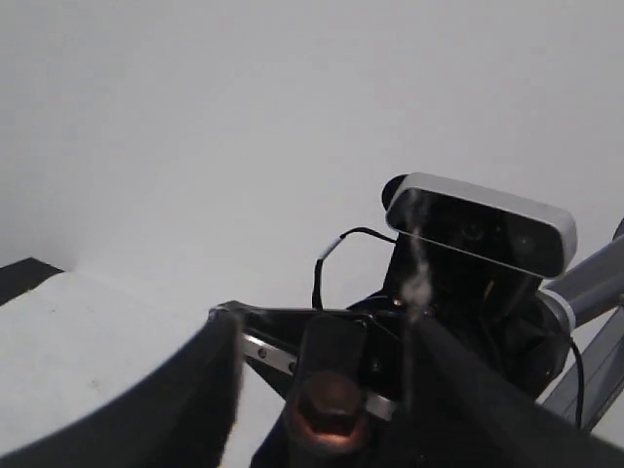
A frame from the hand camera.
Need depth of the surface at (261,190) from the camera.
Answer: about 66.5 cm
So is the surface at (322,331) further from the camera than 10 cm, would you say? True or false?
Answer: true
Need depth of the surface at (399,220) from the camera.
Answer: about 22.1 cm
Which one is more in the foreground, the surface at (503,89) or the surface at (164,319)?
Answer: the surface at (503,89)
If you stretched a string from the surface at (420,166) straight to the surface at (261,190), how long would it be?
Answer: about 21.6 cm
